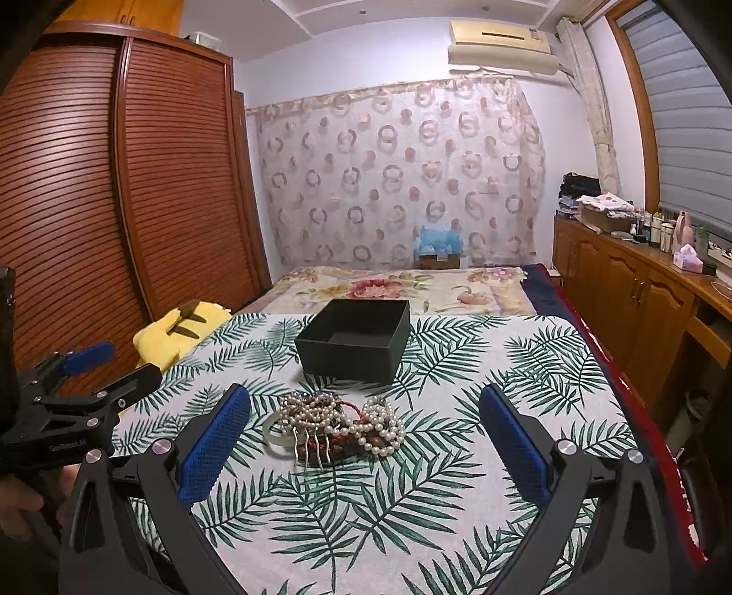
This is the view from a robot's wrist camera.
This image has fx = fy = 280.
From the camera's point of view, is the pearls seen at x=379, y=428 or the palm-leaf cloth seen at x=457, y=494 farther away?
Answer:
the pearls
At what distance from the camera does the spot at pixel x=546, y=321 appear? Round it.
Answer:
41 cm
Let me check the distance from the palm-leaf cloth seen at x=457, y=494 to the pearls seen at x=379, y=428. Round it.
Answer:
10 cm
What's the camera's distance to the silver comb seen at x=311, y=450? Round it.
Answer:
25 cm
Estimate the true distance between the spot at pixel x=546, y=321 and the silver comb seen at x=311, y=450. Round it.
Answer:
41 cm
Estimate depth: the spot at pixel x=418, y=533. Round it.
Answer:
17 cm
